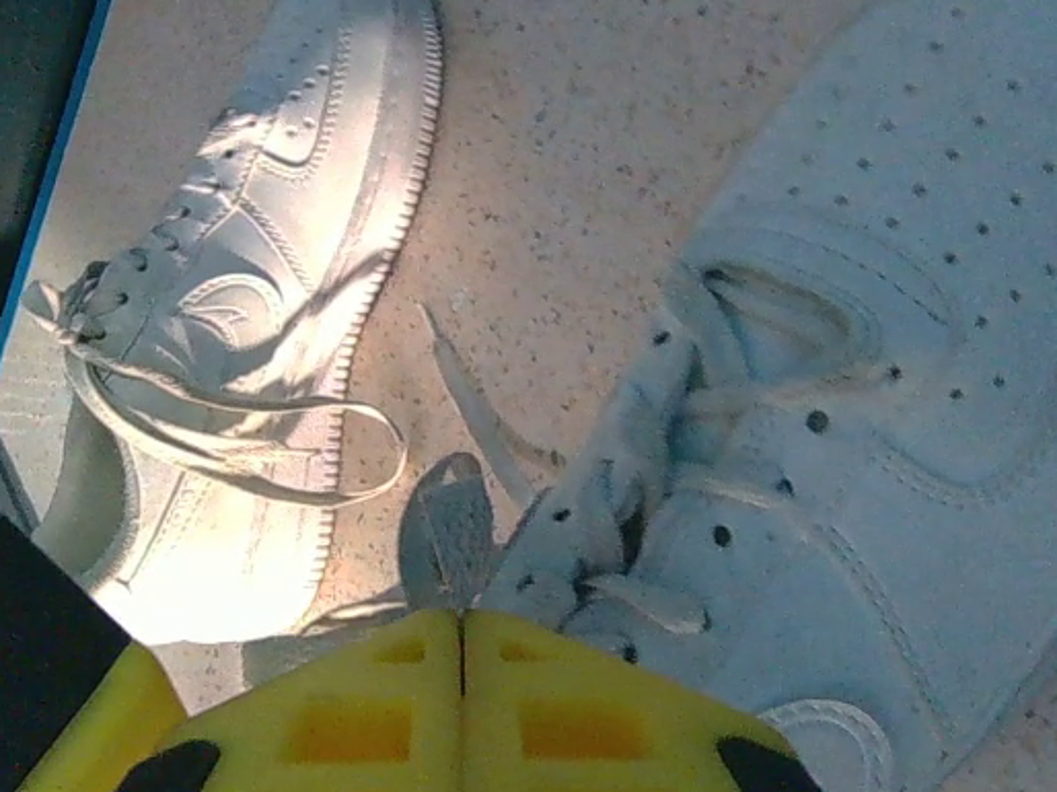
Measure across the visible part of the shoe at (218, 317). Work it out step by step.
Real size: about 21.3 cm
Endpoints: (188, 640), (242, 75)
Apparent size = sqrt((242 - 188)^2 + (640 - 75)^2) = 568 px
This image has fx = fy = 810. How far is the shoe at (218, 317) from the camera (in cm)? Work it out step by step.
Distance from the camera = focal length * real size / apparent size = 810 * 21.3 / 568 = 30.4 cm
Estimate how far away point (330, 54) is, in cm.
28.9
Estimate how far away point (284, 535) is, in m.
0.311
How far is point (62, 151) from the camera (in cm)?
66.1
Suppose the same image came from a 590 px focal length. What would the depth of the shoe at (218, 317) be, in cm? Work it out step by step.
Distance from the camera = focal length * real size / apparent size = 590 * 21.3 / 568 = 22.1 cm
